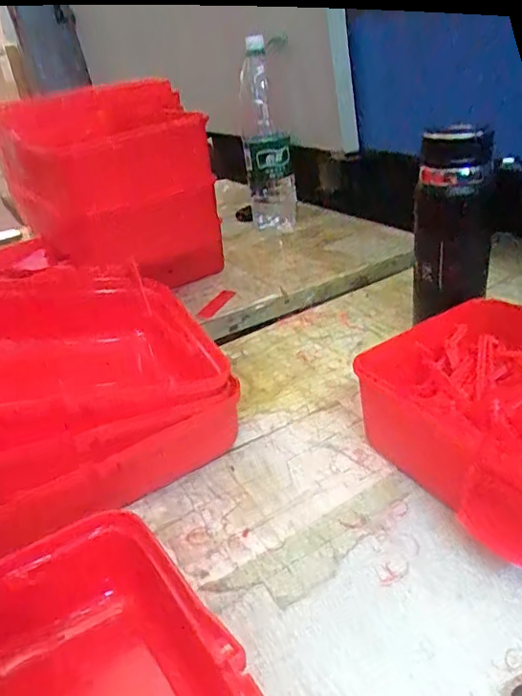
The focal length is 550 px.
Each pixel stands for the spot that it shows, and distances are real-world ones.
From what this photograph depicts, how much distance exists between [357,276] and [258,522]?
487mm

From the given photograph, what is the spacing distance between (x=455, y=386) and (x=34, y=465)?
36.8cm

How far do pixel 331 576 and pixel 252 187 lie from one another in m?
0.797

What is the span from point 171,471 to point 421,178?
394 millimetres

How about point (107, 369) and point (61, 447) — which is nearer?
point (61, 447)

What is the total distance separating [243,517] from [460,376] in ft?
0.789

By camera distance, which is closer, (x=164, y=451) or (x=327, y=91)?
(x=164, y=451)

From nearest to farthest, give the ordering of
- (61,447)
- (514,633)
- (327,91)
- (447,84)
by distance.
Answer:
1. (514,633)
2. (61,447)
3. (327,91)
4. (447,84)

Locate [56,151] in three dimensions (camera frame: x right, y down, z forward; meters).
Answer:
(-0.249, -0.240, 0.670)

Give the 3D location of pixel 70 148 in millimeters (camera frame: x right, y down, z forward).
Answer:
(-230, -241, 663)

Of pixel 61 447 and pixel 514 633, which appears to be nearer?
pixel 514 633

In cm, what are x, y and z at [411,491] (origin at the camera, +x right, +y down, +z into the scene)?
(12.6, 12.0, 45.8)

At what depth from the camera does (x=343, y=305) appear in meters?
0.784

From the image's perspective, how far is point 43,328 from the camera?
585 mm

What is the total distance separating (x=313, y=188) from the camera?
114.9cm

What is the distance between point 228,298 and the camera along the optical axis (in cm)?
78.6

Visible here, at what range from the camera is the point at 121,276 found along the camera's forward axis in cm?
59.0

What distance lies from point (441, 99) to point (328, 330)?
663 mm

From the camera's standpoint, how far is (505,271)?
2.643 ft

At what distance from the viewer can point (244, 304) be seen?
0.776 metres

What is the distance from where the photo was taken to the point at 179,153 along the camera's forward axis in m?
0.613

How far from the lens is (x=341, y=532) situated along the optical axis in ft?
1.414

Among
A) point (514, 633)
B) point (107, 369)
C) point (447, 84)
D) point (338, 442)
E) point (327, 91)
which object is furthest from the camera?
point (447, 84)
